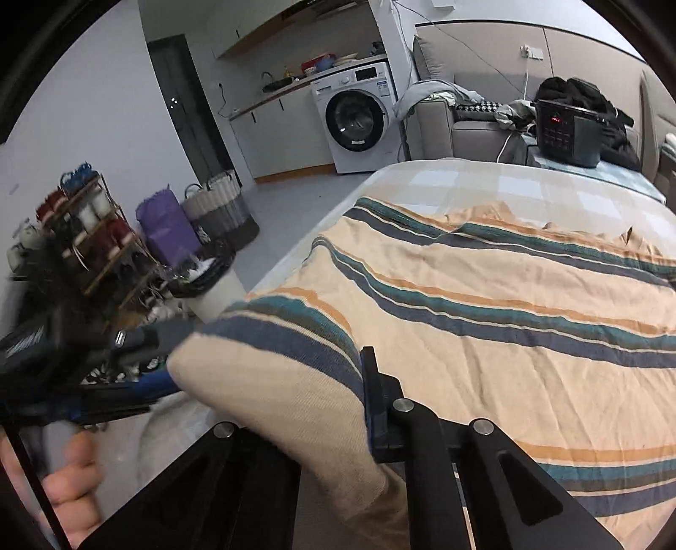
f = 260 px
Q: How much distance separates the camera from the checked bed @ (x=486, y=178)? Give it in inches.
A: The camera is 13.7in from the checked bed @ (x=486, y=178).
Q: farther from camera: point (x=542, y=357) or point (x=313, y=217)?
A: My answer is point (x=313, y=217).
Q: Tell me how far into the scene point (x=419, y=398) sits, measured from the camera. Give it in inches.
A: About 5.7in from the camera.
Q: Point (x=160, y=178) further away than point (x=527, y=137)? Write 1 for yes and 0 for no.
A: 1
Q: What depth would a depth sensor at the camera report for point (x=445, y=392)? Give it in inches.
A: Roughly 5.6in.
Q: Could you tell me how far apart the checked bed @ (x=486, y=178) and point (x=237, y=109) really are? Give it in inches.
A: Around 125.6in.
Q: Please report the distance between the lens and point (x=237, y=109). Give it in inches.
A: It's about 91.1in away.
